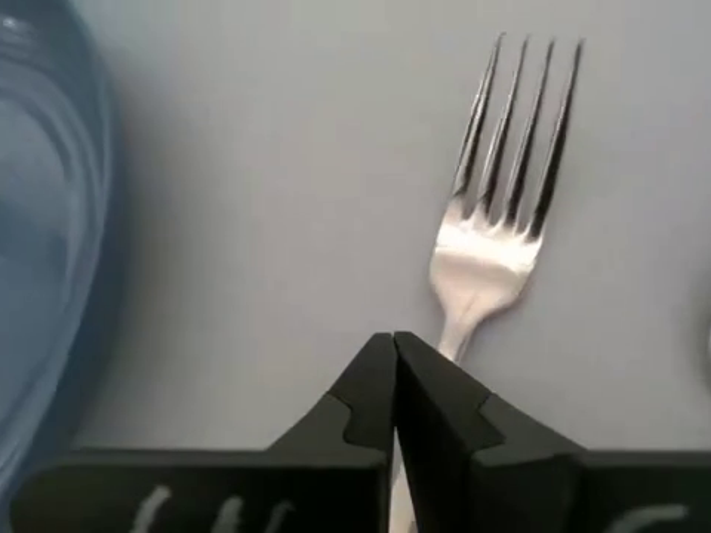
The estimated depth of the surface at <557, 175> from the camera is 0.126 m.
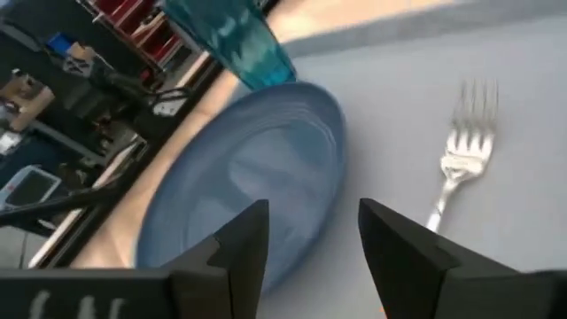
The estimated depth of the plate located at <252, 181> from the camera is 0.298 m.
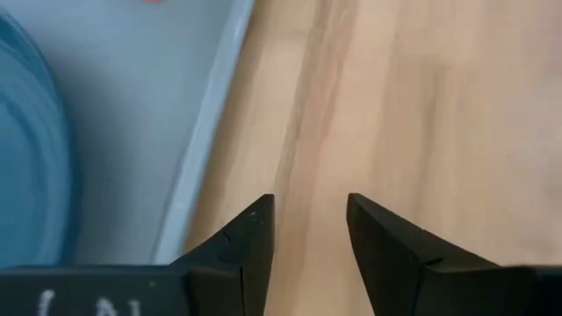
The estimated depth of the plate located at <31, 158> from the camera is 0.153 m.
